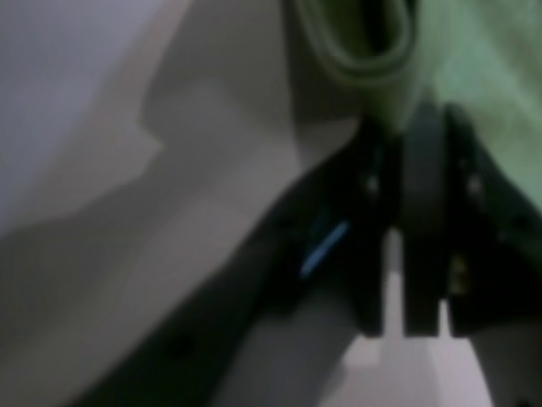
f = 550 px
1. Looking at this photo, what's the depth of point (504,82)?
about 0.142m
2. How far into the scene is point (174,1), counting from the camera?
about 0.142m
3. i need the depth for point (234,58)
about 0.145m
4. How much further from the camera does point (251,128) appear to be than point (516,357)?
about 0.072m
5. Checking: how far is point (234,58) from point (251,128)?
about 0.018m
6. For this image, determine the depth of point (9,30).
about 0.142m
